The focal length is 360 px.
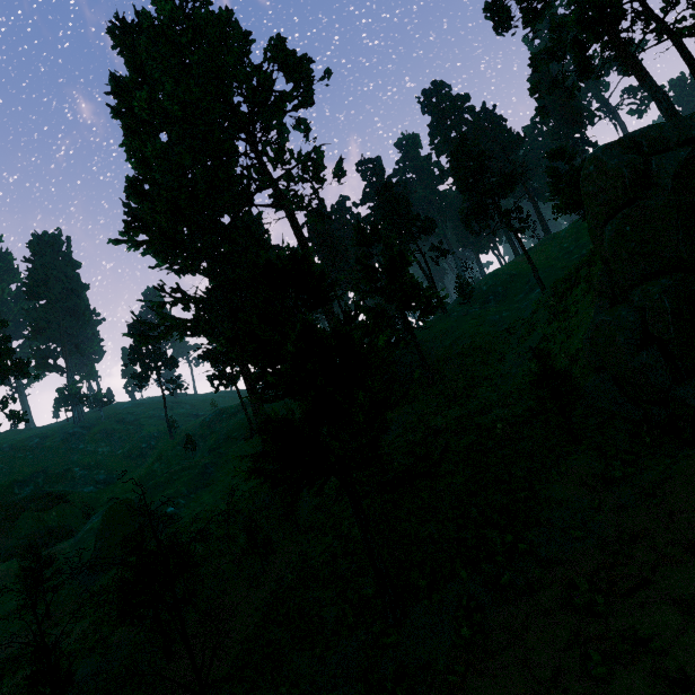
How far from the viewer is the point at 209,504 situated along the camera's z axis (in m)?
34.8

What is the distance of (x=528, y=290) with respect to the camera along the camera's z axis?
53972 mm

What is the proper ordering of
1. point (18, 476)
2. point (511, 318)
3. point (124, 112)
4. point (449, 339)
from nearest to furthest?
1. point (511, 318)
2. point (449, 339)
3. point (124, 112)
4. point (18, 476)

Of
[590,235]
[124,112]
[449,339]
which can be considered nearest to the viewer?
[590,235]

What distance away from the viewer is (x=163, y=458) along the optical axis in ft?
206

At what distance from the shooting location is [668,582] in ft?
24.4

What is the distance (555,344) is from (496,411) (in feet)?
19.8

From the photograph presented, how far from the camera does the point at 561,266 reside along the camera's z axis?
53.6m

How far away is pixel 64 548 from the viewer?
38316mm

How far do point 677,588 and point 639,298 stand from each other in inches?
387

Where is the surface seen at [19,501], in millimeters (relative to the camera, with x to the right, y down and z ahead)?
(-44095, 20727, 49005)

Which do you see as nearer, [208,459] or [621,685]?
[621,685]

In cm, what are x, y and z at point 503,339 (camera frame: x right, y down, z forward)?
(1446, -80, 3321)

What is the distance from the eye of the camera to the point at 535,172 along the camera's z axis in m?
76.2

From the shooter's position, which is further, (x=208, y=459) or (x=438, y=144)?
(x=438, y=144)

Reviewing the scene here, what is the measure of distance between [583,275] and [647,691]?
1999 centimetres

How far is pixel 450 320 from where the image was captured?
47.1 metres

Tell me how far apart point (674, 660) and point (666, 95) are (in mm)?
40118

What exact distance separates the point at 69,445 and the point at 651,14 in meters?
103

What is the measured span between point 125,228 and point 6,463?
55.9 metres

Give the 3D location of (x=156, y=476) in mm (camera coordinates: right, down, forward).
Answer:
(-31143, 21066, 59260)

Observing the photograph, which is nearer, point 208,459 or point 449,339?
point 449,339

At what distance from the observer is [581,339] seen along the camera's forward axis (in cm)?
1843
